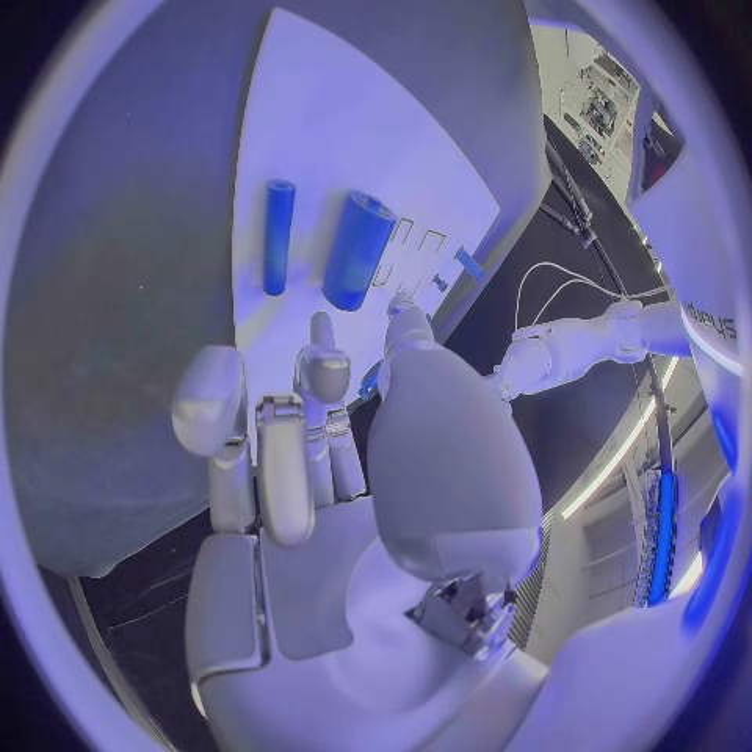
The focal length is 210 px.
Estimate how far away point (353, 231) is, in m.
0.114
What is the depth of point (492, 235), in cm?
34.7
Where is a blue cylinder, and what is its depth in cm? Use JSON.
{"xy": [364, 231], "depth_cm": 11.2}
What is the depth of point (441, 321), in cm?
54.5
